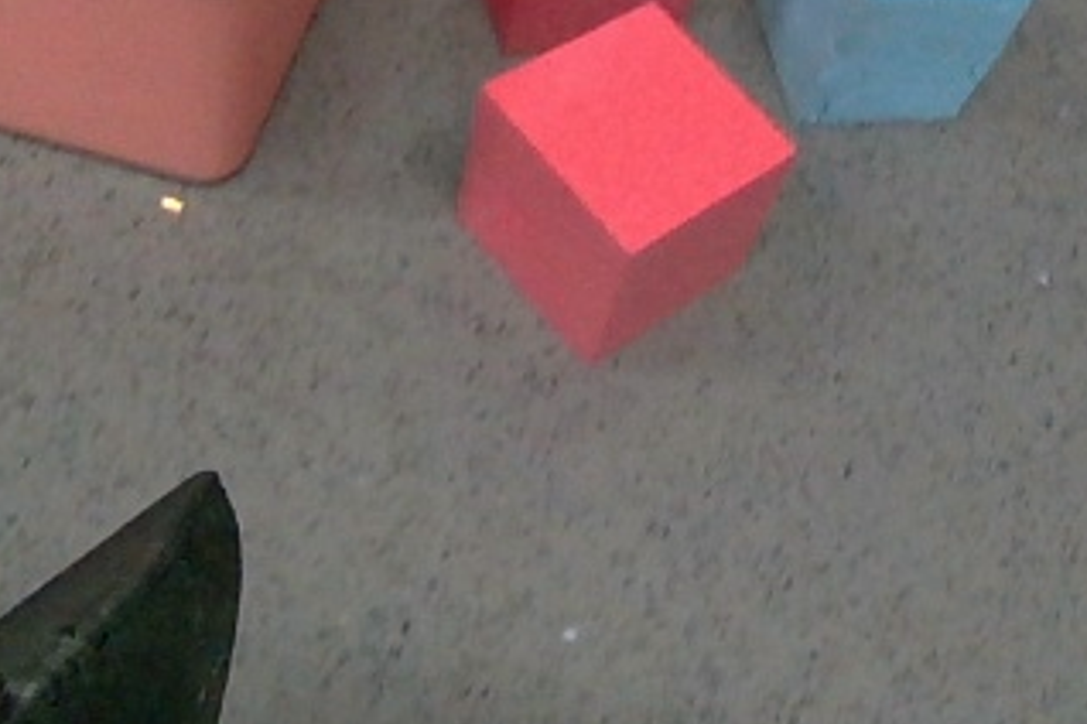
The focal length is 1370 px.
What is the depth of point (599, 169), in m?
0.33
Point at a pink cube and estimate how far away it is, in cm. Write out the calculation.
Pixel: (623, 175)
Edge pixels: (507, 269), (727, 79)
Size in the image = sqrt((727 - 507)^2 + (269 - 79)^2) = 291 px
Actual size: about 7.8 cm
Distance from the camera = focal length * actual size / size in the image = 1370 * 7.8 / 291 = 36.7 cm
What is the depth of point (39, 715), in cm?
7.4
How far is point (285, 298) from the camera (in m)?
0.36
